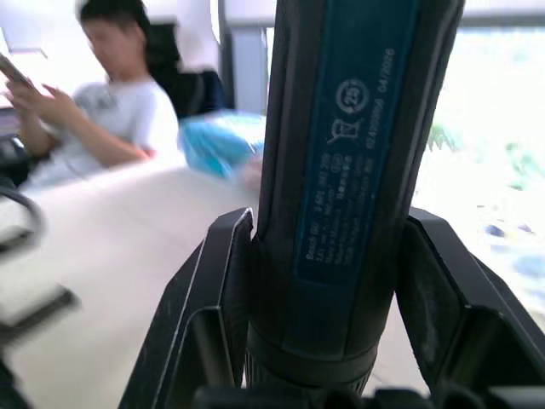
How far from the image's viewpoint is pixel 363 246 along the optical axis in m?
0.071

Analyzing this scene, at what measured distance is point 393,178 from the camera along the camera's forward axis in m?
0.066

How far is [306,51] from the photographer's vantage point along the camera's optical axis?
0.200 ft

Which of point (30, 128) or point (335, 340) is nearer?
point (335, 340)

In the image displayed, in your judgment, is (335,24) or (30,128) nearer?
(335,24)

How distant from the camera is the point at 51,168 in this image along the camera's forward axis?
0.958 m

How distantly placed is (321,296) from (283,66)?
5.0 cm

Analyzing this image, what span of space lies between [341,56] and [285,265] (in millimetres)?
44

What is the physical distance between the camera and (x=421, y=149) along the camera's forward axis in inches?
2.58

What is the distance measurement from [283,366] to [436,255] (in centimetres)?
4.7

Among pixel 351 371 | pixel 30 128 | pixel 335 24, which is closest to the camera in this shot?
pixel 335 24

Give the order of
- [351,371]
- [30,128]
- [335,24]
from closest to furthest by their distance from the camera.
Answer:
[335,24], [351,371], [30,128]

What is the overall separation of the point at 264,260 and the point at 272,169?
0.074 ft

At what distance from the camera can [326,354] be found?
8.1 cm

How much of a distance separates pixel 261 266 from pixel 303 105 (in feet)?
0.127

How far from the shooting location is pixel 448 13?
5.8cm

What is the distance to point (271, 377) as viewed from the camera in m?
0.088

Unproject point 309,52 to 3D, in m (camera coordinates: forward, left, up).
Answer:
(0.061, -0.007, 0.027)

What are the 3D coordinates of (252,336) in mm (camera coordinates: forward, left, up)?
(89, 5, -36)

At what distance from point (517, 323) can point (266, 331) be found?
0.174ft

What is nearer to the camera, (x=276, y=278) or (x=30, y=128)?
(x=276, y=278)

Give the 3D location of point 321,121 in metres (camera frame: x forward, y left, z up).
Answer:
(0.063, -0.009, 0.015)

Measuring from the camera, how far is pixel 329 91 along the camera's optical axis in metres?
0.061
